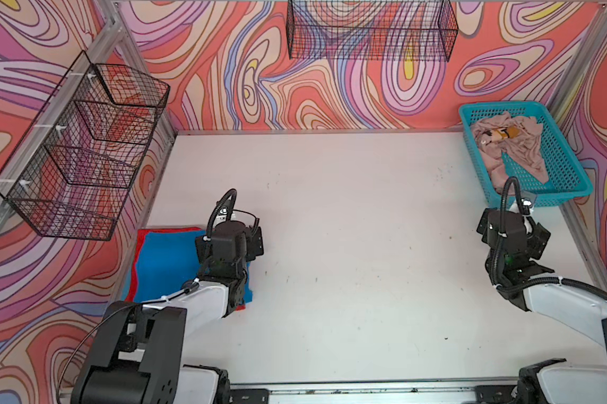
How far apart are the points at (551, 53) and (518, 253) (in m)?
0.66
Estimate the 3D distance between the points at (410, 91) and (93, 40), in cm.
83.5
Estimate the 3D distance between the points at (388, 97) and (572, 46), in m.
0.52
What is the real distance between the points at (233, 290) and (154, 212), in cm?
50.2
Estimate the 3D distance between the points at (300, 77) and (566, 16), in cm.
72.6
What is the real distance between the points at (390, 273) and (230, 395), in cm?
42.7
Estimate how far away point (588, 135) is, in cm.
107.0
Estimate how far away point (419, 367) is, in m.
0.82
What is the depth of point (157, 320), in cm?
45.9
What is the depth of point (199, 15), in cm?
98.7
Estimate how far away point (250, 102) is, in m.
1.20
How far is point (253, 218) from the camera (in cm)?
81.8
